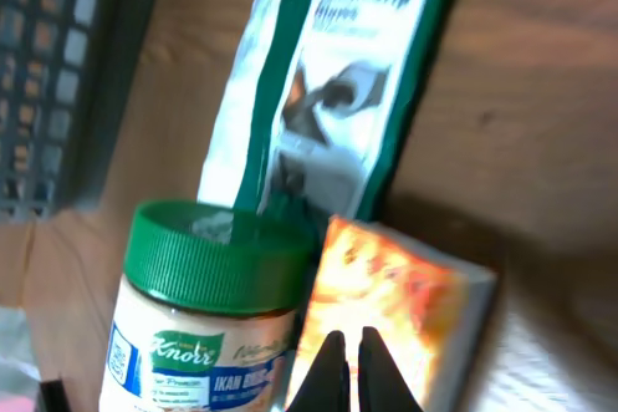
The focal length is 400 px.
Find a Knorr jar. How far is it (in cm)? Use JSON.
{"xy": [209, 294], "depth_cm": 12.8}
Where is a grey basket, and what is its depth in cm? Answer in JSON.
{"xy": [41, 45], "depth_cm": 33.1}
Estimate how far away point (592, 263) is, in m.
0.105
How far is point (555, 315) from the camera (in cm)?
11.0
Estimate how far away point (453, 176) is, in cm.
13.7
